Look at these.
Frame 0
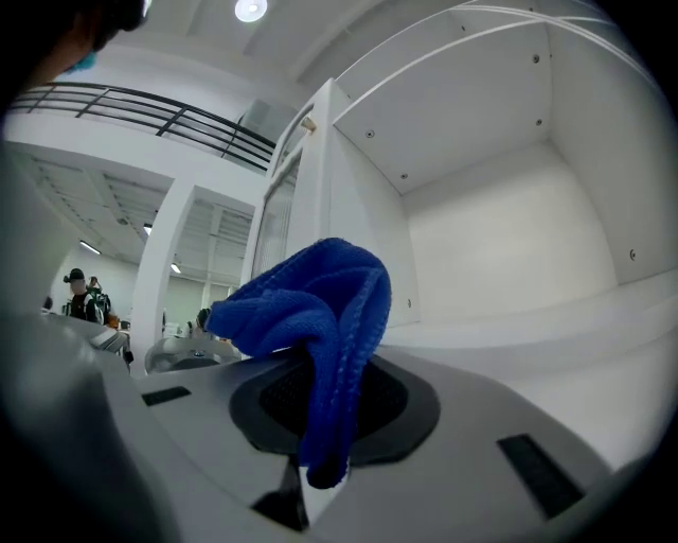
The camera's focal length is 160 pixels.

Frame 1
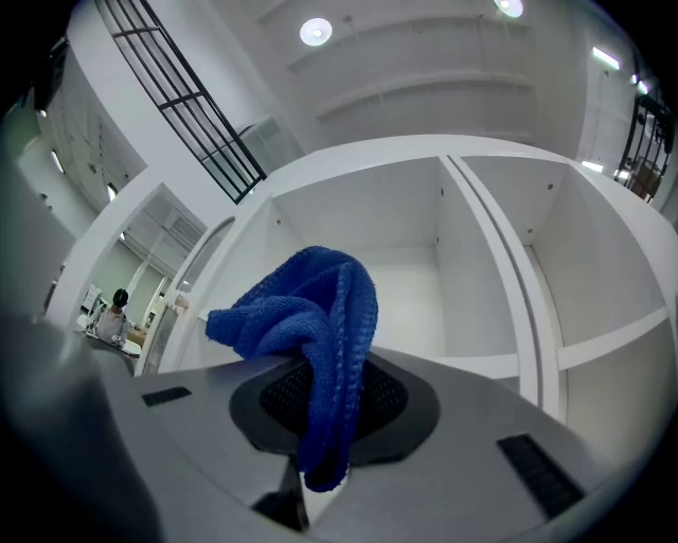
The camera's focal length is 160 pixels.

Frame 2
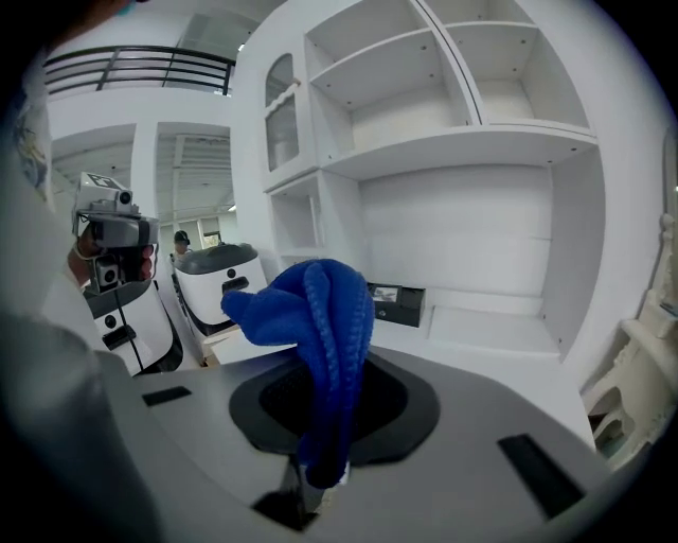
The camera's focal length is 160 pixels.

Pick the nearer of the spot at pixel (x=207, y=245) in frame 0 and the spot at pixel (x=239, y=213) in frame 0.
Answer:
spot at pixel (x=239, y=213) in frame 0
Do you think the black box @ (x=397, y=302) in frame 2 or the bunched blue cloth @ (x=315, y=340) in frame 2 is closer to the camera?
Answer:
bunched blue cloth
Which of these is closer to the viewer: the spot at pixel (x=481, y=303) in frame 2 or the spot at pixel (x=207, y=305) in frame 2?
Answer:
spot at pixel (x=481, y=303) in frame 2
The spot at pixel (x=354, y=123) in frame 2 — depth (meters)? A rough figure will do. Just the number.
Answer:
0.5
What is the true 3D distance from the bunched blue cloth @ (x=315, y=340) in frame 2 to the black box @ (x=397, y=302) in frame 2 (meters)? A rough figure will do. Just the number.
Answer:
0.5
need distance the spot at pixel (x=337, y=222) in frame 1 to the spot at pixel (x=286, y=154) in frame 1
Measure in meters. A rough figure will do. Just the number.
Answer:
3.3
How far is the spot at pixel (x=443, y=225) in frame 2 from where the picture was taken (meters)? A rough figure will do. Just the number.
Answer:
0.5
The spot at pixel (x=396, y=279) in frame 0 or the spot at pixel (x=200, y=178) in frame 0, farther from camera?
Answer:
spot at pixel (x=200, y=178) in frame 0
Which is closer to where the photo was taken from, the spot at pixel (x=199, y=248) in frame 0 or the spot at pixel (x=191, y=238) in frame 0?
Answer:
spot at pixel (x=191, y=238) in frame 0
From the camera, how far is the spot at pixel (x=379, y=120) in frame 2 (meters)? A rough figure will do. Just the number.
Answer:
0.5
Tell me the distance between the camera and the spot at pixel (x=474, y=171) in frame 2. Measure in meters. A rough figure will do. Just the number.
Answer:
0.4
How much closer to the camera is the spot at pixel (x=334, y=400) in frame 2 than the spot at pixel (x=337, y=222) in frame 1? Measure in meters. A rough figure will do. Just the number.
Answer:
0.3
